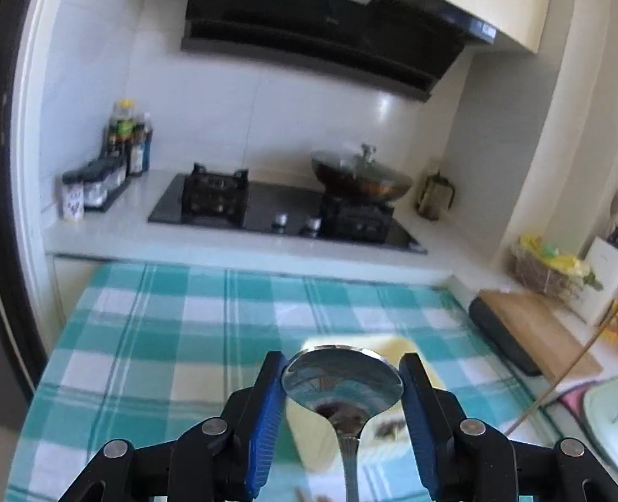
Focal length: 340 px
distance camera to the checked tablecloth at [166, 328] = 54 cm.
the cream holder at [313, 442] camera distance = 35 cm.
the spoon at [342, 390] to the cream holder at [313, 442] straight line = 30 cm.
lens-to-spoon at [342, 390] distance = 10 cm.
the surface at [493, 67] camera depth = 101 cm.
